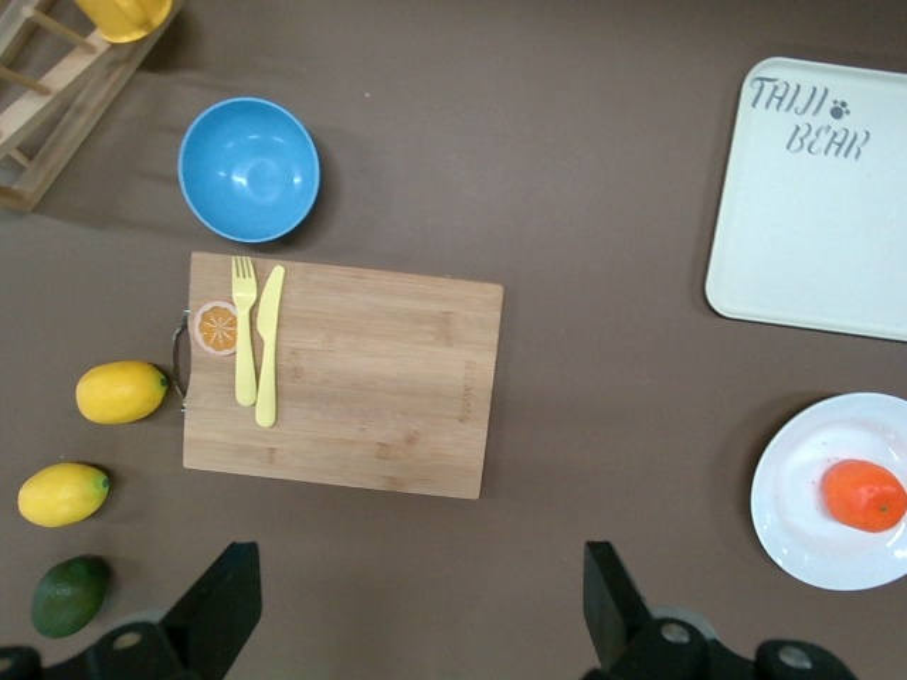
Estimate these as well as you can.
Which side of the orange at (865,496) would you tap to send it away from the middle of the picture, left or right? left
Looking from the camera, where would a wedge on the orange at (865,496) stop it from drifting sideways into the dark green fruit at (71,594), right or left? left
